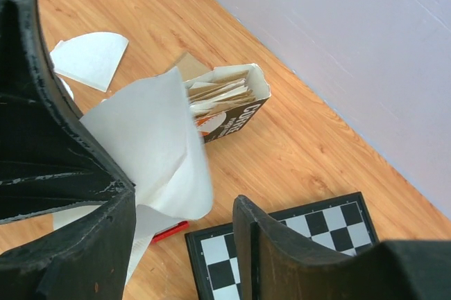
Please check if the loose flat filter's width goes beyond 200 millimetres. no
Camera-to-loose flat filter range? approx. 523 millimetres
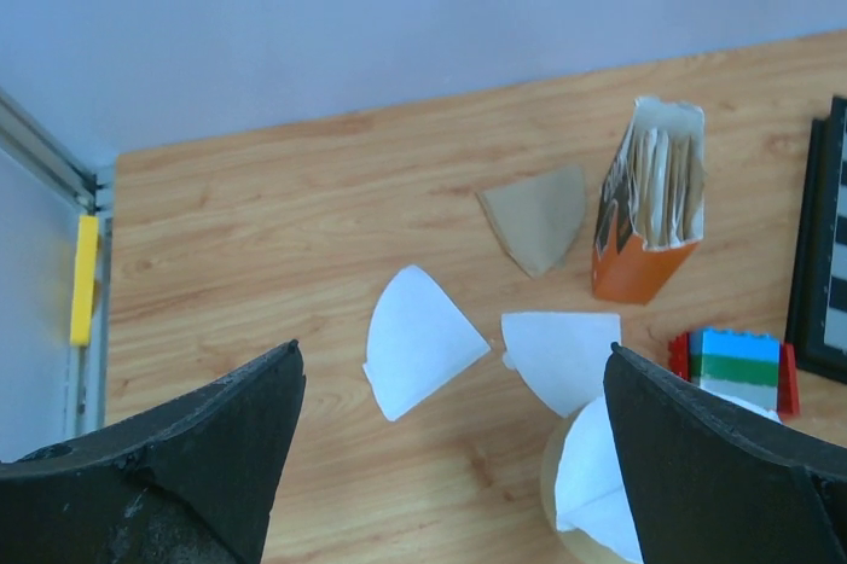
Please check if the brown filter at (534, 214)'s width goes beyond 60 millimetres. yes
Camera-to-brown filter at (534, 214) range? approx. 551 millimetres
